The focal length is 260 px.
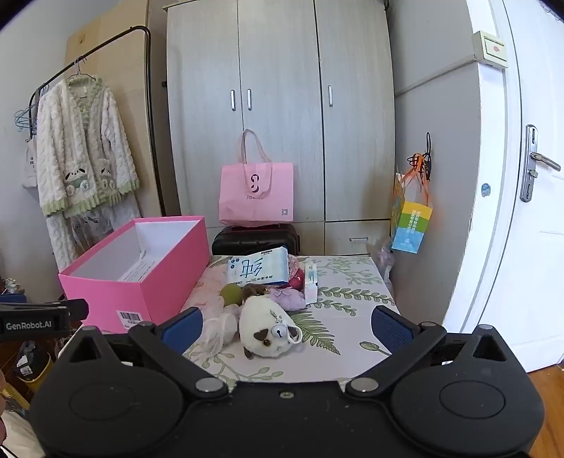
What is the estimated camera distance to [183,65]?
916mm

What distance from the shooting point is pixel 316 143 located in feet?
3.60

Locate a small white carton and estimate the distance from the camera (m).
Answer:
(311, 284), 0.432 m

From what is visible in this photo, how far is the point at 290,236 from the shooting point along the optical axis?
1.08 m

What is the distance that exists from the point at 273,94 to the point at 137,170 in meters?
0.82

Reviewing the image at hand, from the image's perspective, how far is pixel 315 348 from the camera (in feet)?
1.16

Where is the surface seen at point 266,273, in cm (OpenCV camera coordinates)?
(-3.3, 4.0, 45.3)

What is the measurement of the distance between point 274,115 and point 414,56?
0.67 metres

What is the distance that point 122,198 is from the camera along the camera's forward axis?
115.0 cm

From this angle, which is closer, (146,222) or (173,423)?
(173,423)

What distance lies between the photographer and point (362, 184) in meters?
1.18

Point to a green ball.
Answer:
[231, 294]

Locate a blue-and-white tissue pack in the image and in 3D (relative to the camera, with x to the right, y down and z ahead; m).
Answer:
[259,270], at (-0.045, 0.036, 0.462)

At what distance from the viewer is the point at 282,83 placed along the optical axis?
98.0cm

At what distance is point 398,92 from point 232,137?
825mm

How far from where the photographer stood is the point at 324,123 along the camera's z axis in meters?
1.06

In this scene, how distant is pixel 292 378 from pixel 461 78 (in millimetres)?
826

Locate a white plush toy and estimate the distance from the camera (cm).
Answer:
(268, 328), 32.2 cm

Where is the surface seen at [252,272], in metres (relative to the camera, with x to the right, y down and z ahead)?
(-0.058, 0.041, 0.463)

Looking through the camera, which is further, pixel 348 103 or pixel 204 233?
pixel 348 103

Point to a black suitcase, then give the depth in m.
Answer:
(256, 240), 1.060 m

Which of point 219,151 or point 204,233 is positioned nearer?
point 204,233

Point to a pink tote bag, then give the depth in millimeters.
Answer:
(256,192), 1070 millimeters
